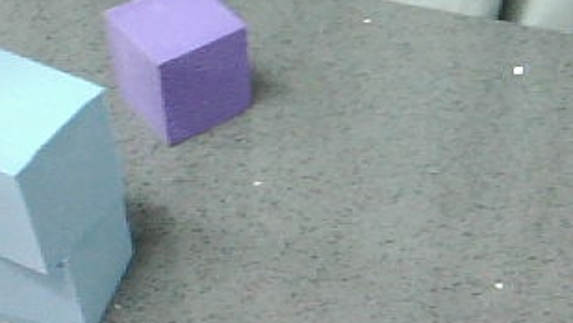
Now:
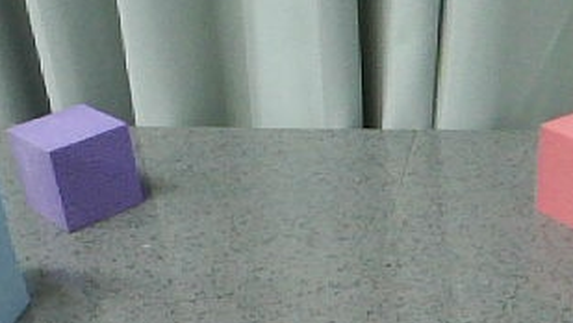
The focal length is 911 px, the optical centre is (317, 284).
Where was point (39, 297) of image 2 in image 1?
[143, 248]
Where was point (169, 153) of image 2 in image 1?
[276, 26]
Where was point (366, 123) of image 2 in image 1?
[503, 4]
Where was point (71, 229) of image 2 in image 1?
[171, 143]
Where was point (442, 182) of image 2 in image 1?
out of view
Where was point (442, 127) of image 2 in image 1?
out of view
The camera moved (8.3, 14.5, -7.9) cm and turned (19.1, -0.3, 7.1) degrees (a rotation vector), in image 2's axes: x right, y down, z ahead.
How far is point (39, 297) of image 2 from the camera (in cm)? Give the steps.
In image 1: (143, 248)
Lens distortion: small
With the camera's turn undone = (143, 248) rotated by (-19.1, 0.3, -7.1) degrees = (156, 582)
Parallax in y = 582 − 297 = 285 px
Pixels from centre = 582 − 284 = 298 px
Depth = (focal length × move down − pixels from centre × move ahead) ÷ parallax = (911 × 14.5 − 298 × (-7.9)) ÷ 285 = (13209.5 − (-2354.2)) ÷ 285 = 15563.7 ÷ 285 = 54.6 cm
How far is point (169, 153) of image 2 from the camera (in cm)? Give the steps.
In image 1: (276, 26)
Lens distortion: small
With the camera's turn undone = (276, 26) rotated by (-19.1, 0.3, -7.1) degrees = (270, 342)
Parallax in y = 342 − 153 = 189 px
Pixels from centre = 342 − 284 = 58 px
Depth = (focal length × move down − pixels from centre × move ahead) ÷ parallax = (911 × 14.5 − 58 × (-7.9)) ÷ 189 = (13209.5 − (-458.2)) ÷ 189 = 13667.7 ÷ 189 = 72.3 cm
